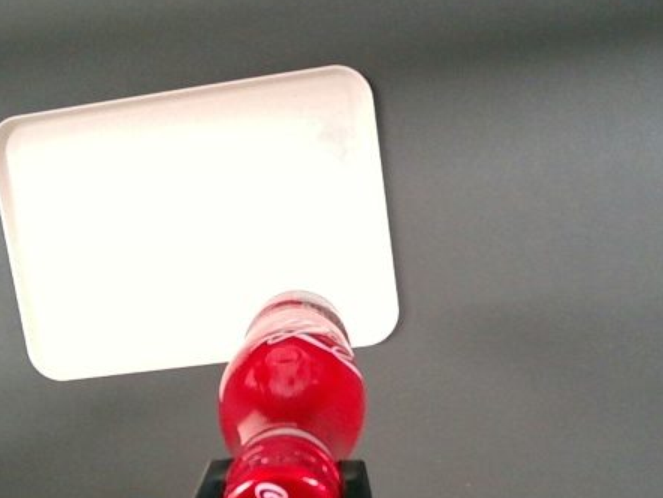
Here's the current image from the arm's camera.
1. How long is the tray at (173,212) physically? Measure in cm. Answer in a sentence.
Physically, the tray at (173,212) is about 37.8 cm in length.
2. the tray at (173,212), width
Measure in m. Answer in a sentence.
The tray at (173,212) measures 0.266 m across.
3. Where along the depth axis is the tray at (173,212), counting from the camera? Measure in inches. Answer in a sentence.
From where the picture was taken, the tray at (173,212) is about 22.2 in away.
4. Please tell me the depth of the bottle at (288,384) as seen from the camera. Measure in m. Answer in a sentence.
The z-distance from the camera to the bottle at (288,384) is 0.176 m.
